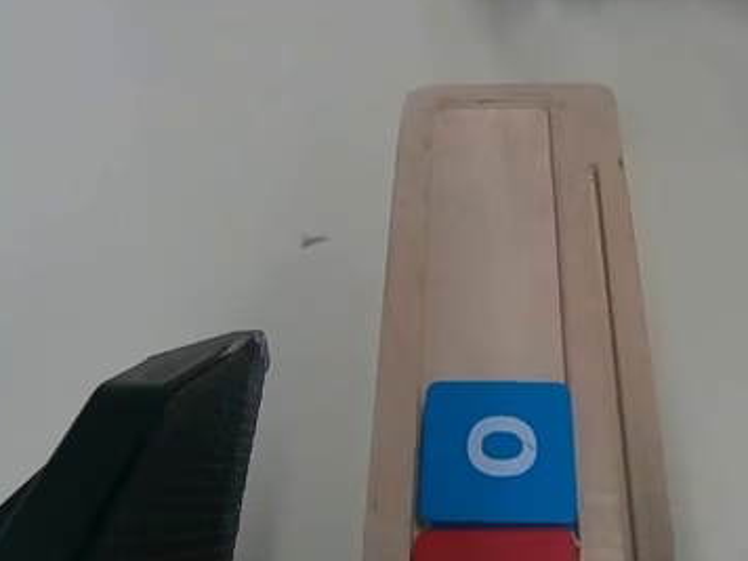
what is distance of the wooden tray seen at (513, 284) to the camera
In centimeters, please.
About 19.9 centimeters.
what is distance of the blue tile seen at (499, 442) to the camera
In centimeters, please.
About 16.7 centimeters.
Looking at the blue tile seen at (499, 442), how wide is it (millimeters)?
About 31 millimeters.
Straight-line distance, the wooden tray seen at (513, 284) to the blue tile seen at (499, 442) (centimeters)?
About 4.5 centimeters.
